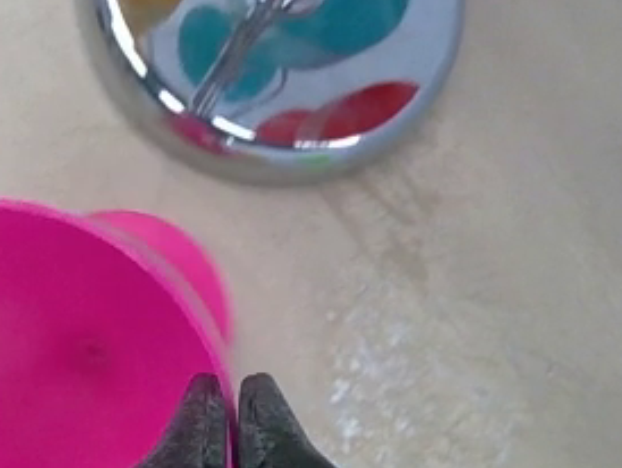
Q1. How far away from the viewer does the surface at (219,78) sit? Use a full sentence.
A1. Seen from the camera, the surface at (219,78) lies at a depth of 0.316m.

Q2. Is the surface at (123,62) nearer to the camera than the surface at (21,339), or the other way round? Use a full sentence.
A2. From the camera's viewpoint, the closer of the surface at (21,339) and the surface at (123,62) is the surface at (21,339).

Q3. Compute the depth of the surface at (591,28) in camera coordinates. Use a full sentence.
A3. The image puts the surface at (591,28) at a depth of 0.393m.

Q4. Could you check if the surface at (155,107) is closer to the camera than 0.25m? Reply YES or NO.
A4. NO

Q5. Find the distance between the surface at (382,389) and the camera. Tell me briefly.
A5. The surface at (382,389) lies at roughly 0.340m from the camera.

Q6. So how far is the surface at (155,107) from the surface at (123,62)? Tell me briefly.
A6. The surface at (155,107) and the surface at (123,62) are 0.019m apart.

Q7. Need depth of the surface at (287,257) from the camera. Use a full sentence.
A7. From the viewpoint of this photo, the surface at (287,257) is 0.335m away.

